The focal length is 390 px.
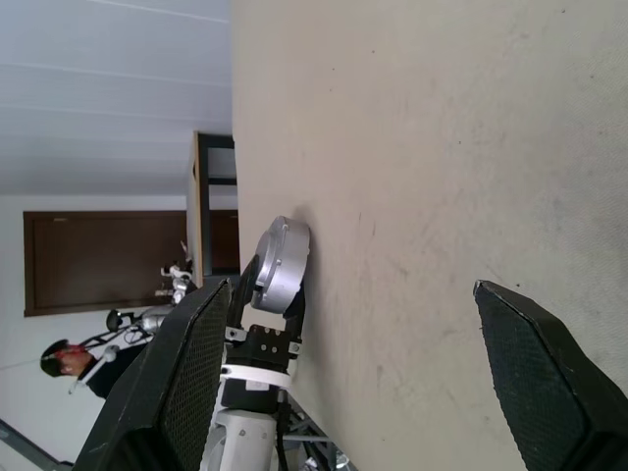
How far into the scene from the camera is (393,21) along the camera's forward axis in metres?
0.199

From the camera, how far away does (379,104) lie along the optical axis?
0.719 ft

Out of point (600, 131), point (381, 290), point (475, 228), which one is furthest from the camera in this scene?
point (381, 290)

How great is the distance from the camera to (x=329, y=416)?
31.9 cm

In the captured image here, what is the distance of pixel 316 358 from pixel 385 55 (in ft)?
0.814

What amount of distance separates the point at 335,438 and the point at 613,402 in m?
0.284

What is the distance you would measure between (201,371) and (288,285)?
248 millimetres

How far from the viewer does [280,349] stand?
0.324 meters

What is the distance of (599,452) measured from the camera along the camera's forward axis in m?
0.061

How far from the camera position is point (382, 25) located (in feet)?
0.691

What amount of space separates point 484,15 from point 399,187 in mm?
85

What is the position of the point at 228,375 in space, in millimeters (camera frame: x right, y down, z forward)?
(-63, 111, 302)

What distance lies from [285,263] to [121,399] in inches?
10.15

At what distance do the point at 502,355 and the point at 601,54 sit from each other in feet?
0.299

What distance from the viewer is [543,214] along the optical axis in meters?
0.130

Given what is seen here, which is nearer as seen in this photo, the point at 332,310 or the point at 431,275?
the point at 431,275

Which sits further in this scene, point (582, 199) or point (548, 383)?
point (582, 199)

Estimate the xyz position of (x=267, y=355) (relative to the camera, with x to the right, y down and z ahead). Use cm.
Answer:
(-3.4, 10.0, 31.7)

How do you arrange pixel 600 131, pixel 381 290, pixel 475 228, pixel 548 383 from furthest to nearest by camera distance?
pixel 381 290 > pixel 475 228 > pixel 600 131 > pixel 548 383

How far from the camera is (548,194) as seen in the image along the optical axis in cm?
12.9

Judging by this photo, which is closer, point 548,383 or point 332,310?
point 548,383

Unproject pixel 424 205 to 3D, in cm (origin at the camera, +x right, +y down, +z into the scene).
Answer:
(5.5, -1.3, 18.4)

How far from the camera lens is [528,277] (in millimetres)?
136
